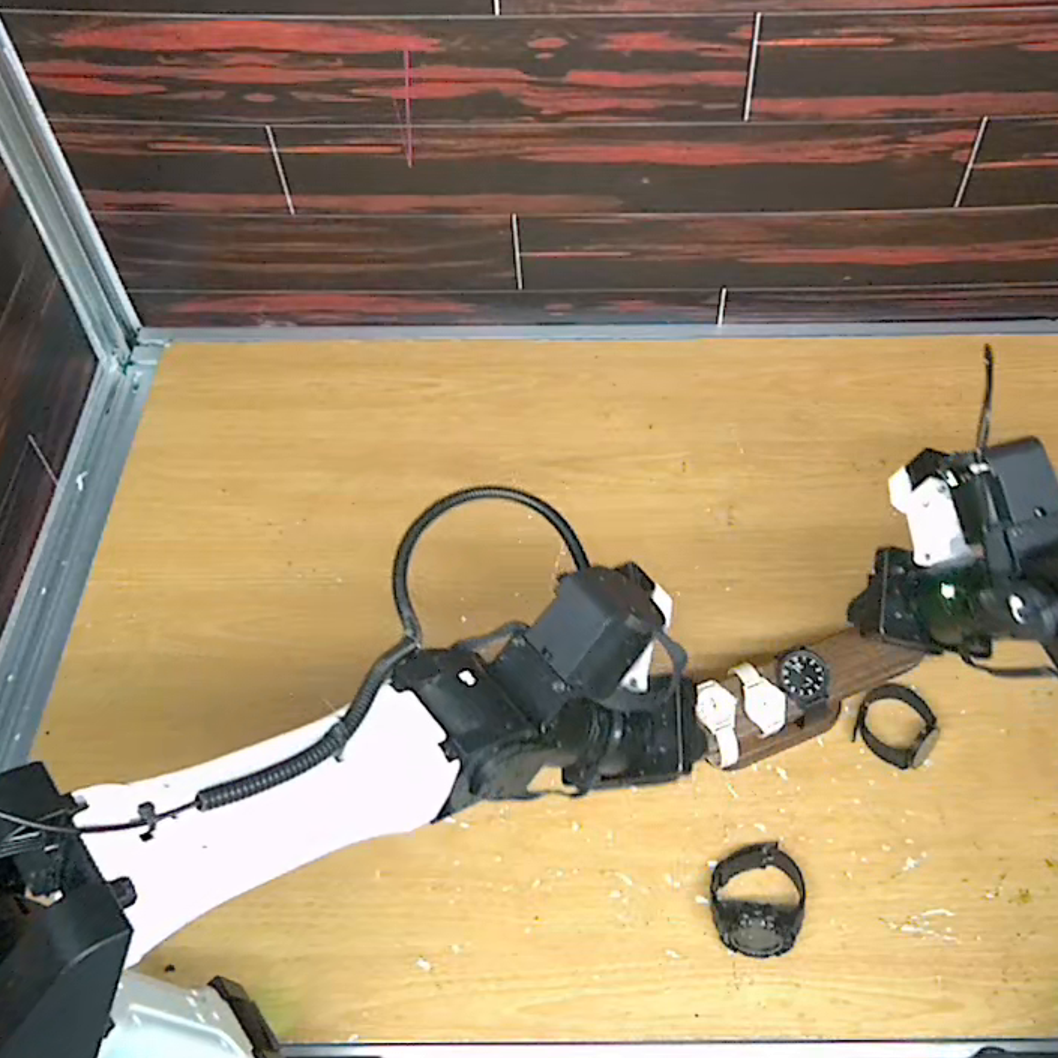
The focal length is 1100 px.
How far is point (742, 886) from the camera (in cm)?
85.4
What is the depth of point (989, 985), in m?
0.812
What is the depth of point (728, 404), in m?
1.170
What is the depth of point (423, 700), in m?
0.580
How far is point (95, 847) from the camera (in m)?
0.444
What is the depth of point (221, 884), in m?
0.476
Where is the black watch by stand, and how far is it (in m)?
(862, 728), 0.923 m
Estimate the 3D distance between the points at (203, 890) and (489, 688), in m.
0.187
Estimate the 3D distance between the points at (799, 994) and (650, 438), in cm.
53.1
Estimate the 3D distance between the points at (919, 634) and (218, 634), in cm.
61.1
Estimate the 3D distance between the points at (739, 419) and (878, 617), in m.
0.416
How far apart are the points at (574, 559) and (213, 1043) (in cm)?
36.0
